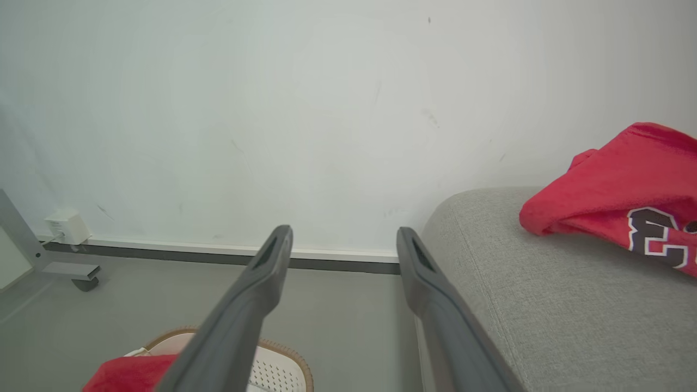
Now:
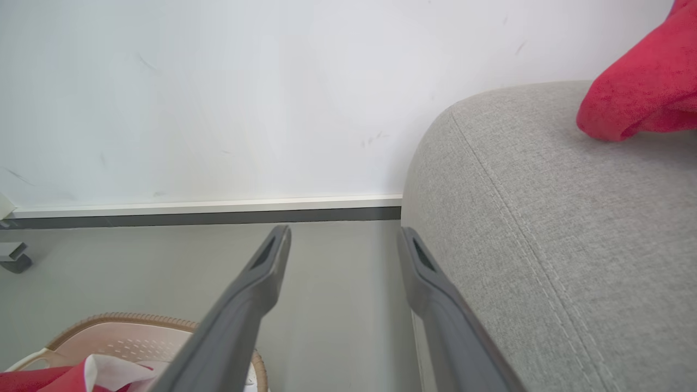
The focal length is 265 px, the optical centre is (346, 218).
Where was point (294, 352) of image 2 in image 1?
[318, 378]
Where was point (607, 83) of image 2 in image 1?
[530, 205]
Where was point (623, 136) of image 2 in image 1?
[544, 233]
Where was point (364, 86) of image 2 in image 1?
[389, 174]
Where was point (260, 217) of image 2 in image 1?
[294, 263]
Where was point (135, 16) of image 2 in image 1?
[238, 116]
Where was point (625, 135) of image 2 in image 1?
[546, 233]
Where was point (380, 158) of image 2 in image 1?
[397, 225]
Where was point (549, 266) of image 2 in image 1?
[495, 302]
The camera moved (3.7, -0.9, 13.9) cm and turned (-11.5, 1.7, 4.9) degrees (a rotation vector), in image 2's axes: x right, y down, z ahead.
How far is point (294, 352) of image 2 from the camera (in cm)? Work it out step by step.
Same point in image 1: (318, 378)
Lens distortion: small
Corrected for the turn = (318, 378) rotated by (11.5, -1.7, -4.9) degrees = (323, 315)
Disparity in y = 315 - 352 = -37 px
Pixels from centre = 315 - 218 = 97 px
Depth = (focal length * move down - pixels from centre * move ahead) / disparity = (265 * (-0.9) - 97 * 13.9) / (-37) = (-238.5 - 1348.3) / (-37) = -1586.8 / (-37) = 42.9 cm
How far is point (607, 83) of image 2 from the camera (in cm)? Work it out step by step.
Same point in image 1: (530, 205)
Lens distortion: too large to triangulate
Depth by eye ≈ 14.9 cm
